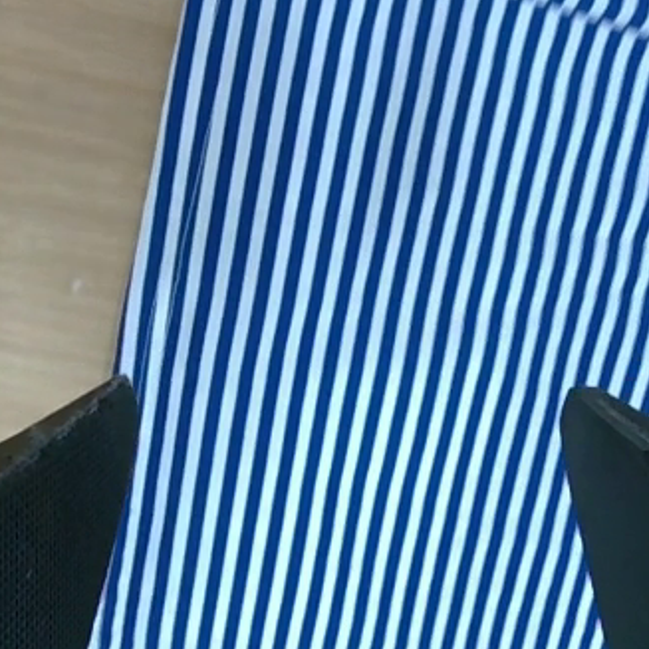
To slip past the striped cloth at (479, 173) without contact, should the gripper travel along the left or right part of the frame? left
Would the centre of the photo get closer to the striped cloth at (479, 173) if the striped cloth at (479, 173) were nudged slightly rightward? no
